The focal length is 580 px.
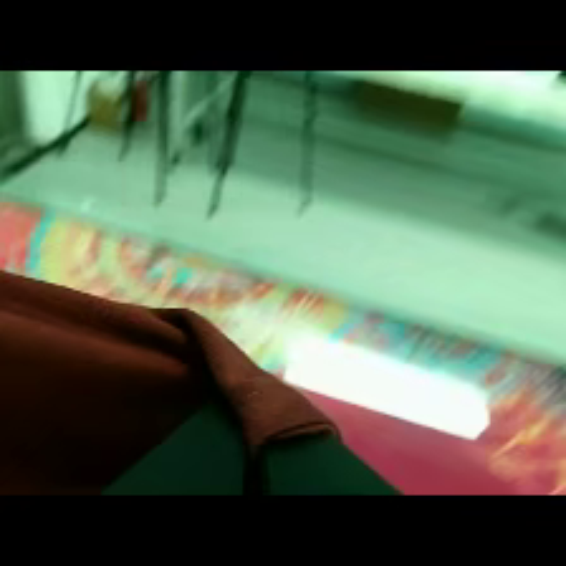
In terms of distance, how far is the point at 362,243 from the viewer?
2.270 metres

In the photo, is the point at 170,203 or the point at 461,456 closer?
the point at 461,456

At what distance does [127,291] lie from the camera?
99.7 centimetres

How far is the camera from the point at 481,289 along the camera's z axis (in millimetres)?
2151

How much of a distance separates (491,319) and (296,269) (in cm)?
69.7

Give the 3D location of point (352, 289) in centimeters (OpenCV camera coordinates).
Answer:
(37.4, -8.8, 203.0)

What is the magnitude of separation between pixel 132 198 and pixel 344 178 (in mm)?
992

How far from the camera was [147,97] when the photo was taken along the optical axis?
266.1cm

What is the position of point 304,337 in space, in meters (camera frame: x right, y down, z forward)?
(0.099, 0.038, 0.970)

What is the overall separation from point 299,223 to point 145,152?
0.831 m

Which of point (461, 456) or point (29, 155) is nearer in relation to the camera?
point (461, 456)

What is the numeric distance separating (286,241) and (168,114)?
28.72 inches

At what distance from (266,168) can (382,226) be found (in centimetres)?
61.0

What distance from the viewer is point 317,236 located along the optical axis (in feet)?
7.427

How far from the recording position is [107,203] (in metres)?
2.294

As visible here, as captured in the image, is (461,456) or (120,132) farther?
(120,132)

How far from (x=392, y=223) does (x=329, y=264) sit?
0.470 m

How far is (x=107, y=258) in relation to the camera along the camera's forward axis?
1.059 metres

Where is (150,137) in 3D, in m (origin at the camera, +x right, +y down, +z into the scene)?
(-0.454, -0.843, 2.760)

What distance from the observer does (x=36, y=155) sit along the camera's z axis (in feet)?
8.231

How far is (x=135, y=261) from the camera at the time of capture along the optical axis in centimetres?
106.6
